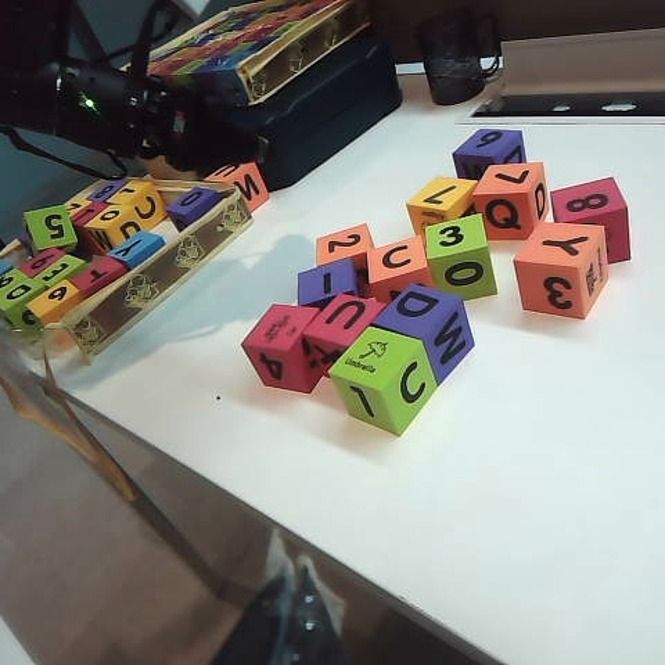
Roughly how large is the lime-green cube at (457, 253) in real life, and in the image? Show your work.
Real span ≈ 6.8 cm
Edge pixels: (451, 220), (467, 298)
Apparent span = √((467 - 451)² + (298 - 220)²) = 80 px
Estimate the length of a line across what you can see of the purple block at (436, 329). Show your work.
Real span ≈ 6.8 cm
Edge pixels: (398, 295), (464, 354)
Apparent span = √((464 - 398)² + (354 - 295)²) = 89 px
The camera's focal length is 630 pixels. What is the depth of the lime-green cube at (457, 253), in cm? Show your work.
Distance from the camera = focal length × real span / apparent span = 630 × 6.8 / 80 = 53.5 cm
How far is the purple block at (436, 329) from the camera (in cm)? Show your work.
Distance from the camera = focal length × real span / apparent span = 630 × 6.8 / 89 = 48.1 cm
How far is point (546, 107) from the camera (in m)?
0.761
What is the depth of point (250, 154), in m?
0.493
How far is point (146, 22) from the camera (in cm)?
44.6
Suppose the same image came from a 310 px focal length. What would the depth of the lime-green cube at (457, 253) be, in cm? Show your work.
Distance from the camera = focal length × real span / apparent span = 310 × 6.8 / 80 = 26.4 cm
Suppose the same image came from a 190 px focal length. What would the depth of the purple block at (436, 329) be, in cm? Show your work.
Distance from the camera = focal length × real span / apparent span = 190 × 6.8 / 89 = 14.5 cm
